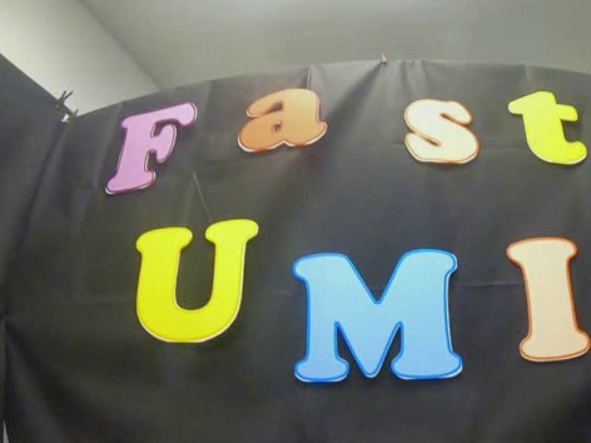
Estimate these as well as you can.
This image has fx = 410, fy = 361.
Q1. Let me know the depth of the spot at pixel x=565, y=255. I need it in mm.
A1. 722

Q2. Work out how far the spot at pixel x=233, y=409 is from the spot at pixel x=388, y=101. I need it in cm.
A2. 93.2

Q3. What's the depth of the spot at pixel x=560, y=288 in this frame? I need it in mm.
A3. 695

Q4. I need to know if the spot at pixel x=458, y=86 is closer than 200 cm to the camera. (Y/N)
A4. Y.

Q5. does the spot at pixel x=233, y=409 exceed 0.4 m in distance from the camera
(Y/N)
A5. Y.

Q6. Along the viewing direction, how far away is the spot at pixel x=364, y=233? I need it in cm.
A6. 84.8

